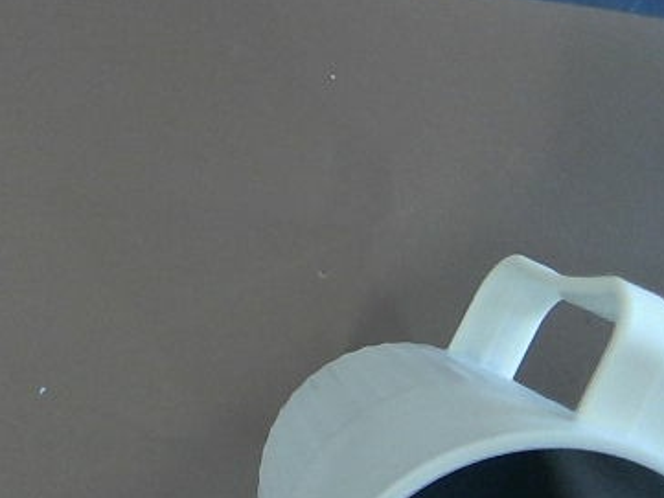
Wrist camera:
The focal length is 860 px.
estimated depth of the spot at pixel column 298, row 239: 26.3 cm
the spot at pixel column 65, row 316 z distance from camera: 25.3 cm
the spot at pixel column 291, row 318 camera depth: 26.5 cm
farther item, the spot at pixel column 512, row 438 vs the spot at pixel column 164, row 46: the spot at pixel column 164, row 46
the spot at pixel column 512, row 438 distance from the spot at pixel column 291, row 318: 10.0 cm
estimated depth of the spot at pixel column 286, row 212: 26.1 cm
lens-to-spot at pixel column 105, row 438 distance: 25.9 cm
